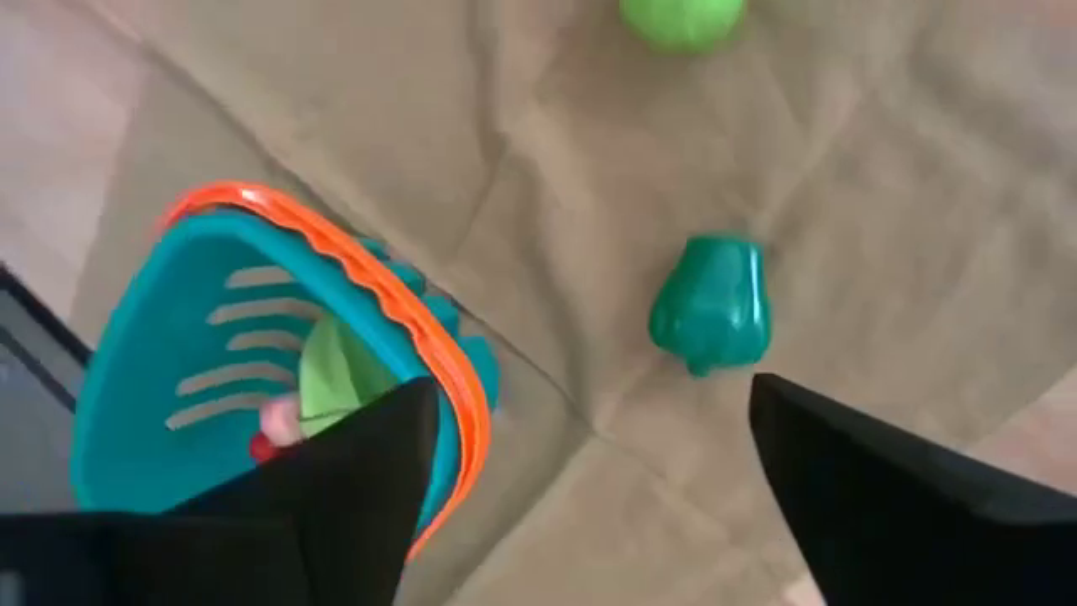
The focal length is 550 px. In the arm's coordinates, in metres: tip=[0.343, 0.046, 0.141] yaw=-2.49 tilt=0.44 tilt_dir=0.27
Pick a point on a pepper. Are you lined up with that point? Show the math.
Pepper: at (710, 303)
Spot straight below the gripper: (690, 299)
Gap right in the image ≈ 0.008 m
Gap up in the image ≈ -0.001 m
Image right, in the arm's axes = (cos(yaw), sin(yaw)) = (cos(-2.49), sin(-2.49)) = (-0.795, -0.606)
Image up, in the arm's axes = (-sin(yaw), cos(yaw)) = (0.606, -0.795)
Move = gap right × image right + gap up × image up = 0.008 × (-0.795, -0.606) + (-0.001) × (0.606, -0.795) = (-0.007, -0.004) m
New position = tip + move = (0.343, 0.046) + (-0.007, -0.004) = (0.336, 0.042) m
Distance to move = √((-0.007)² + (-0.004)²) = 0.008 m
Lined up (within 0.02 m)? 0.008 < 0.02, so yes
